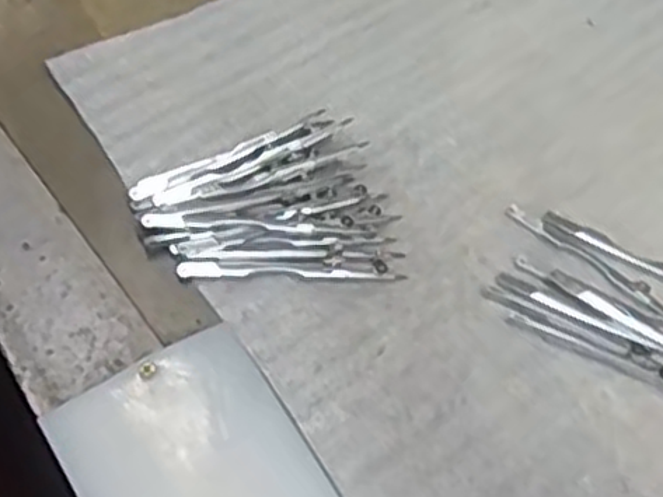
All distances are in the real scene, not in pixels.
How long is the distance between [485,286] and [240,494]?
0.155 m

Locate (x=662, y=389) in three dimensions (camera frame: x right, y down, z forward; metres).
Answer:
(0.152, 0.064, 0.453)

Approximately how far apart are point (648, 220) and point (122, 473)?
0.288m

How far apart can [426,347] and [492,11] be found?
20.9 cm

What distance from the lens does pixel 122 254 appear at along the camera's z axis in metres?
0.438

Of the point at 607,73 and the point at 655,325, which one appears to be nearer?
the point at 655,325

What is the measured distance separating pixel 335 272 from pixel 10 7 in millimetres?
229

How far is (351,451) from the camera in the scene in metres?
0.418

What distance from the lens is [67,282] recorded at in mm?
434

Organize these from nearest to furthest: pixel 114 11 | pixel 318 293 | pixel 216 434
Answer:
1. pixel 216 434
2. pixel 318 293
3. pixel 114 11

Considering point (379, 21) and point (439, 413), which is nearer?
point (439, 413)

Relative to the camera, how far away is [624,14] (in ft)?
1.790

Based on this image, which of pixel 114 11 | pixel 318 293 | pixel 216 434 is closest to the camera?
pixel 216 434

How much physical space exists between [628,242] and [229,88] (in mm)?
218

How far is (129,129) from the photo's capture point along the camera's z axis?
1.527 feet

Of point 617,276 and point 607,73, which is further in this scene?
point 607,73

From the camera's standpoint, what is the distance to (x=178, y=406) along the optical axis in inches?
16.10

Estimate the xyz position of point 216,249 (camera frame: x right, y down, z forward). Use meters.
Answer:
(-0.055, 0.000, 0.441)

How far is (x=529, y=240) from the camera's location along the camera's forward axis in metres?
0.475

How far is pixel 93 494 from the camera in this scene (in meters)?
0.388

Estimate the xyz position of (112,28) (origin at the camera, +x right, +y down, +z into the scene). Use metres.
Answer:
(-0.118, -0.118, 0.489)

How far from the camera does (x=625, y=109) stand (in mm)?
519

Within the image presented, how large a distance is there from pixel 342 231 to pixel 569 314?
0.115m
